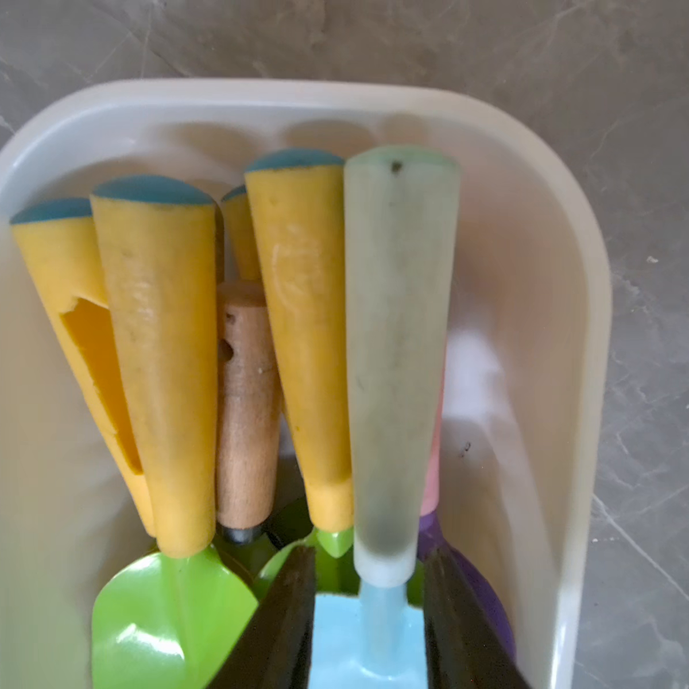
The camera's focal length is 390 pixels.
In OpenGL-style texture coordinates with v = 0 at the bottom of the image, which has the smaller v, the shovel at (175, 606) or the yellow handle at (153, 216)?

The shovel.

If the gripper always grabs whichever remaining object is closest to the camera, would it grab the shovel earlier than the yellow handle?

No.

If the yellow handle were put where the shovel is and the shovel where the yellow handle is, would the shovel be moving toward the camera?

Yes.

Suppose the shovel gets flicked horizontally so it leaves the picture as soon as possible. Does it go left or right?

Left.

